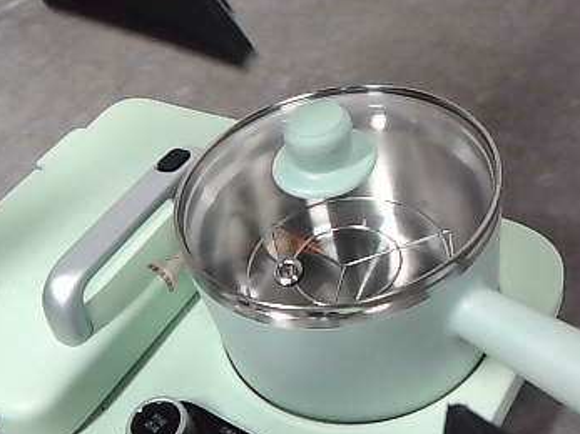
**Question:** Is the spot at pixel (234, 134) further away from the camera than the spot at pixel (550, 339)? Yes or no?
**Answer:** Yes

**Question:** I need the actual distance from the spot at pixel (234, 134) to the spot at pixel (462, 9), not the on-screen one. In m, please.
**Answer:** 0.403 meters

**Question:** In this picture, how far from the camera is the spot at pixel (64, 302), in m?
**Answer:** 0.392 meters

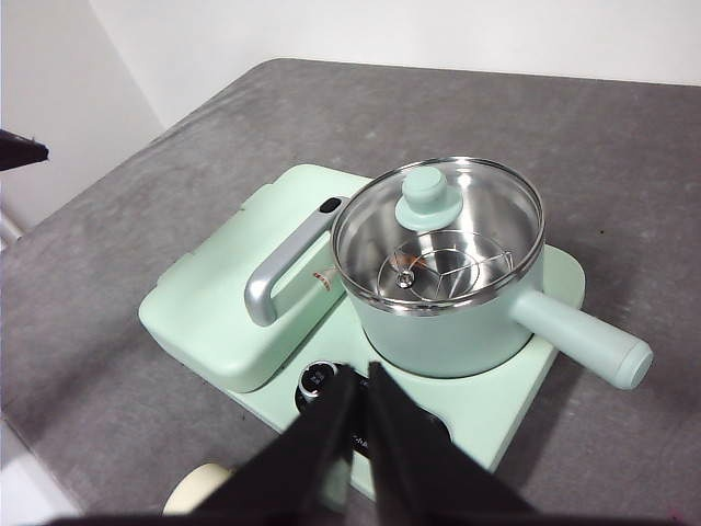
**Question:** Is the spot at pixel (168, 139) further away from the camera than the spot at pixel (4, 254)? Yes or no?
**Answer:** Yes

**Question:** I need the actual distance from the spot at pixel (131, 484) to the spot at pixel (64, 151), not the on-screen one. In m, please.
**Answer:** 1.278 meters

**Question:** In this picture, how far from the camera is the spot at pixel (64, 151), in m?
**Answer:** 1.422 meters

